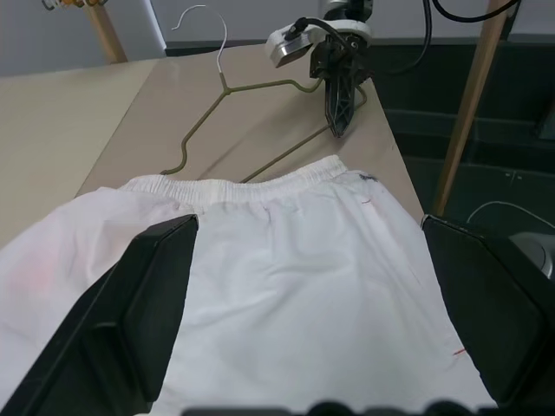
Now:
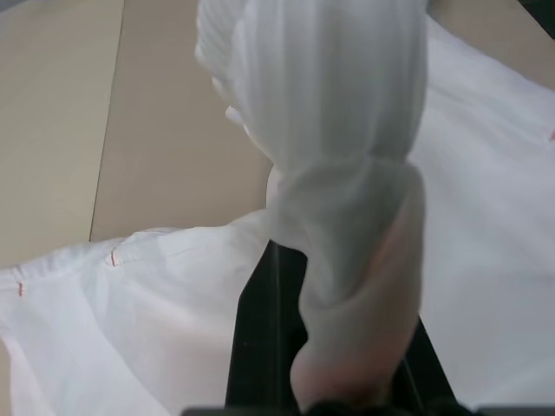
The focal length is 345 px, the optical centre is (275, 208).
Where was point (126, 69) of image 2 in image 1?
[114, 153]
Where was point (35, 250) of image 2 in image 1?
out of view
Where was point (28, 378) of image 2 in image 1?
out of view
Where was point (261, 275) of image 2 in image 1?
on the gripper
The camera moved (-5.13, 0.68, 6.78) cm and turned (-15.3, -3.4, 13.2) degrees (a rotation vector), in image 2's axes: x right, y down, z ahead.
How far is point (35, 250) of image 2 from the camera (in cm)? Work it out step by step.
In image 1: out of view, so can't triangulate
Depth by eye ≈ 28.4 cm
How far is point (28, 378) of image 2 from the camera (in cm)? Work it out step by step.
In image 1: out of view, so can't triangulate
Depth by eye ≈ 21.0 cm
